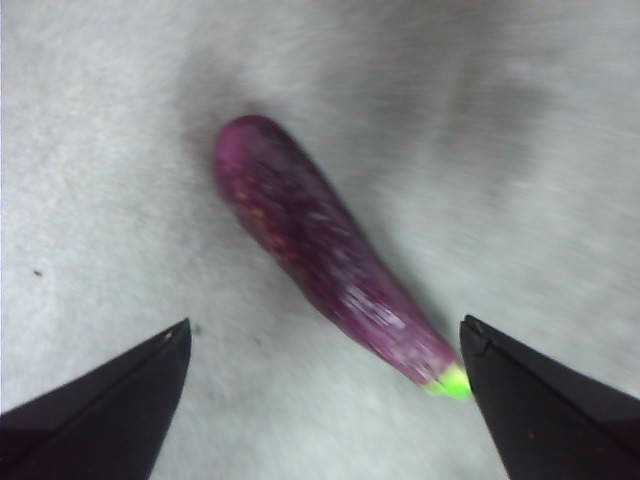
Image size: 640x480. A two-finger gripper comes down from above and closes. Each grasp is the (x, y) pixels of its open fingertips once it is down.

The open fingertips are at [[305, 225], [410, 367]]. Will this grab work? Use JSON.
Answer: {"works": false, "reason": "too_narrow"}

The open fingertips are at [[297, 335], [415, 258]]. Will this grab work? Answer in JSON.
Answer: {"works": true}

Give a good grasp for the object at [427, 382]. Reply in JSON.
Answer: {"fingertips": [[294, 318], [388, 236]]}

